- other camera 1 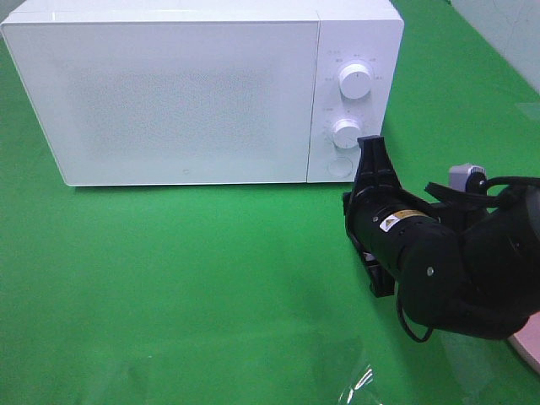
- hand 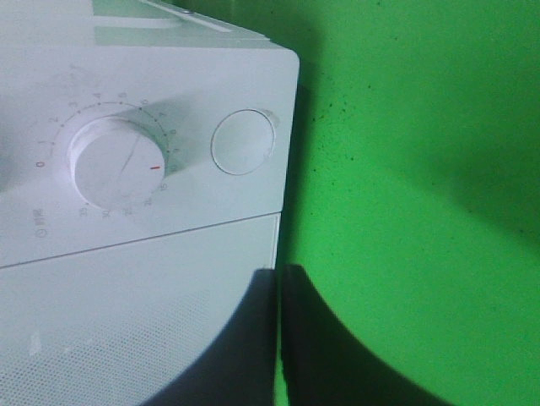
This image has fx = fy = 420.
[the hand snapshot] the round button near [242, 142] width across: 3.5 cm
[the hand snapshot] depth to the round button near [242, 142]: 21.4 cm
